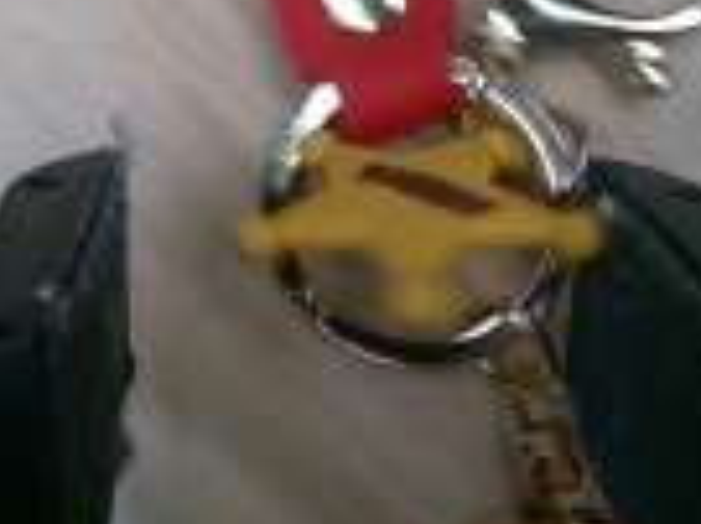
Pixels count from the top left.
Question: From where the camera stands, is the surface at 672,262 or the surface at 688,95 closer? Return JSON.
Answer: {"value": "surface at 672,262"}

Question: Guess how far the surface at 122,282 is from the lens. Use inches. Return JSON.
Answer: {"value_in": 3.7}

Question: If I'm looking through this camera, how far away is the surface at 220,298? Use inches. Return JSON.
Answer: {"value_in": 4.5}

Question: What is the distance between the surface at 355,350 and the surface at 688,95, measured point to point? Use inches. Return JSON.
Answer: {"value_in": 1.6}

Question: what is distance of the surface at 12,251 to the camera
Use inches. Return JSON.
Answer: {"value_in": 3.1}

Question: Estimate how far from the lens the surface at 355,350 is. Use inches. Return JSON.
Answer: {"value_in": 4.5}

Question: Find the depth of the surface at 205,158. Use inches. Return JSON.
Answer: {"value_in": 4.5}

